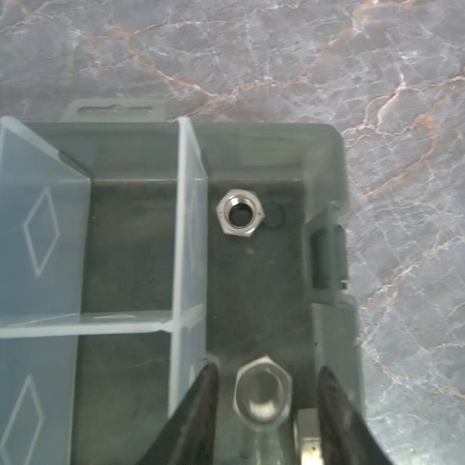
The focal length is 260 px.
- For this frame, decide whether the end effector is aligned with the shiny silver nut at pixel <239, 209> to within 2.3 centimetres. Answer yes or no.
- No
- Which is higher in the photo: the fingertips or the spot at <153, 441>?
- The fingertips
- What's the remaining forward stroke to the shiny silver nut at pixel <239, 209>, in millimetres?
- About 74 millimetres
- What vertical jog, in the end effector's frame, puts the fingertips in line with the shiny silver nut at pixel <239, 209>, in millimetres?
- Up by 31 millimetres
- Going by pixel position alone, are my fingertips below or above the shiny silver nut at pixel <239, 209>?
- Below
